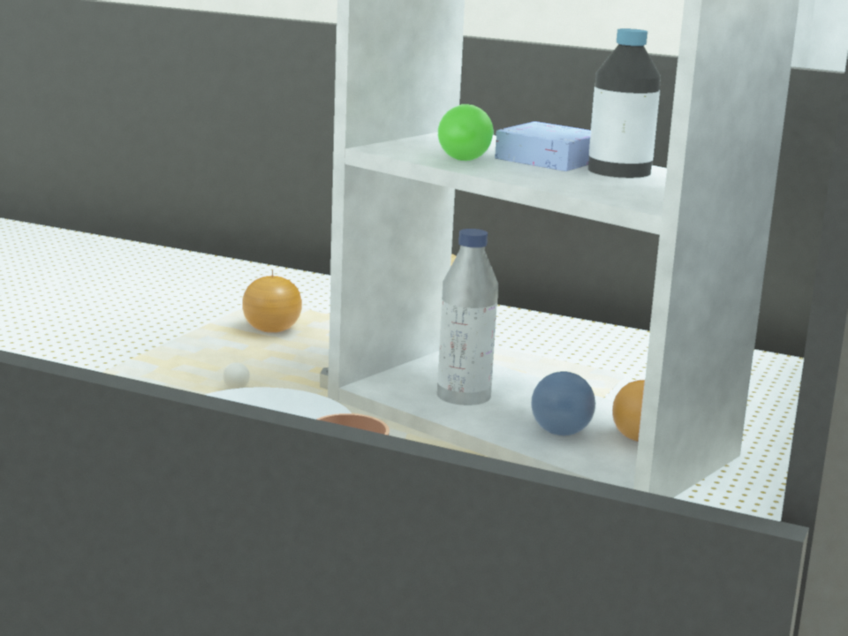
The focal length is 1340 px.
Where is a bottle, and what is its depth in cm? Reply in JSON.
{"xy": [467, 324], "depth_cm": 142.7}
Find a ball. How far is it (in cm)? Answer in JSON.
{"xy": [563, 403], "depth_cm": 135.1}
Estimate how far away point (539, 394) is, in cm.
136.7
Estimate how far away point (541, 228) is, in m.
1.88
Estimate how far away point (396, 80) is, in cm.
144.1
